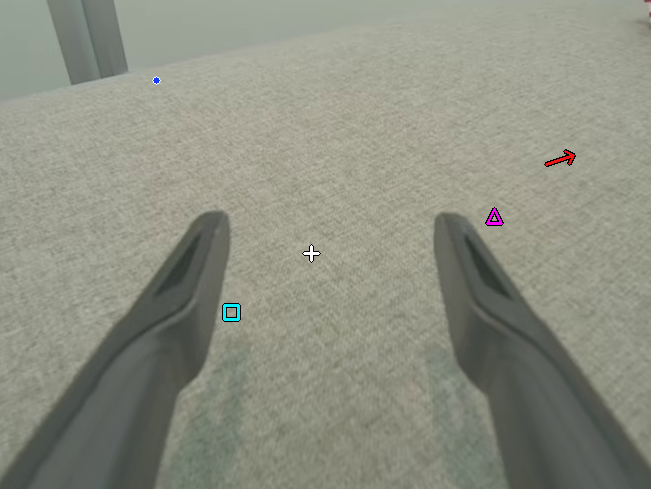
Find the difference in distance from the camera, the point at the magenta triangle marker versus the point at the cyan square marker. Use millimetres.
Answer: 32 millimetres
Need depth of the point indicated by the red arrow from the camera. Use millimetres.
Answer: 193 millimetres
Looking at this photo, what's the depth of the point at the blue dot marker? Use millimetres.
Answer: 261 millimetres
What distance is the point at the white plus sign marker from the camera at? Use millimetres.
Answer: 148 millimetres
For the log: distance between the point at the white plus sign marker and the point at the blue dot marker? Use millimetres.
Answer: 166 millimetres
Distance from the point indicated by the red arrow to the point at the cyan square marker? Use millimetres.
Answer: 142 millimetres
